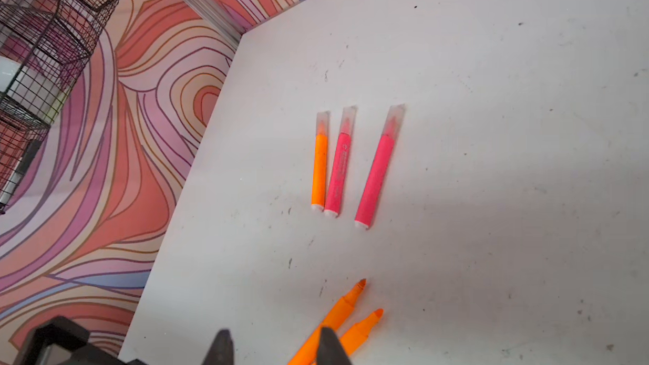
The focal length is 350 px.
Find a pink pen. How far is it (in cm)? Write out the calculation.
Location: (379, 168)
Edge pixels: (361, 227), (397, 105)
Span in pixels = √((397 - 361)² + (227 - 105)²) = 127 px
Physical span ≈ 13.8 cm
Distance = focal length · physical span / span in pixels = 350 · 13.8 / 127 = 38.0 cm
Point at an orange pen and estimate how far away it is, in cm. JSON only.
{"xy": [344, 306], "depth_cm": 33.1}
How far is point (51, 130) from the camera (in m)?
0.610
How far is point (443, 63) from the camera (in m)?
0.397
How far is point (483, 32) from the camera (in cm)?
38.0
